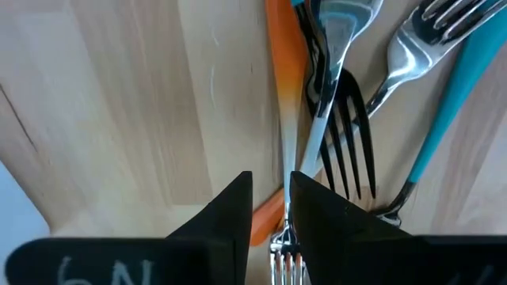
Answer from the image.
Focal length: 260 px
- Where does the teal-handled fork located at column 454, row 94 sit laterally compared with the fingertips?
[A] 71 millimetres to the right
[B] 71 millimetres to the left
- [A] 71 millimetres to the right
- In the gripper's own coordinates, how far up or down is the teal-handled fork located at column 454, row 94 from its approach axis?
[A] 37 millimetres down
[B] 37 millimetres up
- [B] 37 millimetres up
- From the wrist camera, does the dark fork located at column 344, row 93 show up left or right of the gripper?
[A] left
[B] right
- [B] right
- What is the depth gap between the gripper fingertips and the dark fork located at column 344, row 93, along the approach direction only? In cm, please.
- 1.1 centimetres
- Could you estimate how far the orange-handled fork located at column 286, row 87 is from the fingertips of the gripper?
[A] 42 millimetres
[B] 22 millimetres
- [A] 42 millimetres
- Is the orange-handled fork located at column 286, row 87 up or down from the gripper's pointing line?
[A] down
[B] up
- [B] up
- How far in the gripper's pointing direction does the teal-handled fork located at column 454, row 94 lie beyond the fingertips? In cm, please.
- 0.8 centimetres
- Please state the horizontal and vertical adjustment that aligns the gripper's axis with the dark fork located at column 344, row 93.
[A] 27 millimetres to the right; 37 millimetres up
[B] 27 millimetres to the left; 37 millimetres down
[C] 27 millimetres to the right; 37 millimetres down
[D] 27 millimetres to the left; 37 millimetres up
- [A] 27 millimetres to the right; 37 millimetres up
